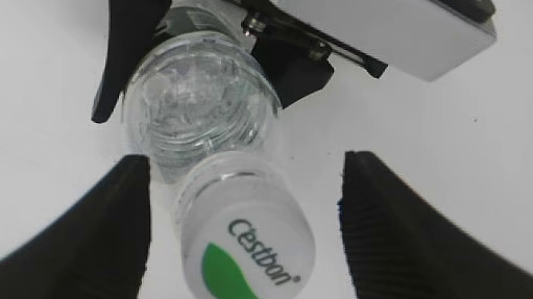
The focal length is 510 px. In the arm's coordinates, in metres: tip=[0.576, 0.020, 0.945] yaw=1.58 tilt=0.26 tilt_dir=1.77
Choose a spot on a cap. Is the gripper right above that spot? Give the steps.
Cap: pixel (243, 245)
Where the gripper would land: (244, 182)
Offset right in the picture ≈ -0.002 m
Offset up in the picture ≈ -0.014 m
Picture right, in the arm's axes = (cos(yaw), sin(yaw)) = (cos(1.58), sin(1.58)) = (-0.009, 1.000)
Picture up, in the arm's axes = (-sin(yaw), cos(yaw)) = (-1.000, -0.009)
Move = offset right * picture right + offset up * picture up = -0.002 * (-0.009, 1.000) + (-0.014) * (-1.000, -0.009) = (0.014, -0.002) m
New position = tip + move = (0.576, 0.020) + (0.014, -0.002) = (0.590, 0.018) m
Length of the move = sqrt(0.014^2 + (-0.002)^2) = 0.014 m
Lined up (within 0.02 m)? 0.014 < 0.02, so yes
